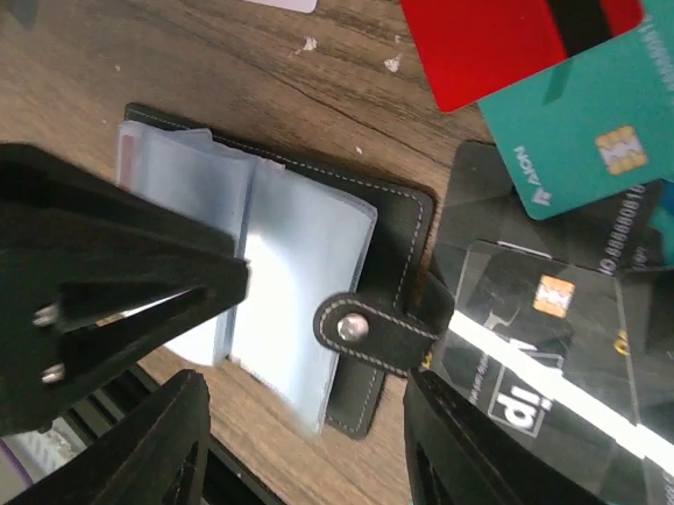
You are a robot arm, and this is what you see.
[request] how far r the fingers from the thin credit card at (x=494, y=19)
Give it in centimetres.
[reply] 11.6 cm
[request] I'm aiming for the black cover at (x=406, y=210): left or right from here?
[reply] right
[request] Report the depth value at the black cover at (x=406, y=210). Give it in centimetres.
[reply] 15.5 cm
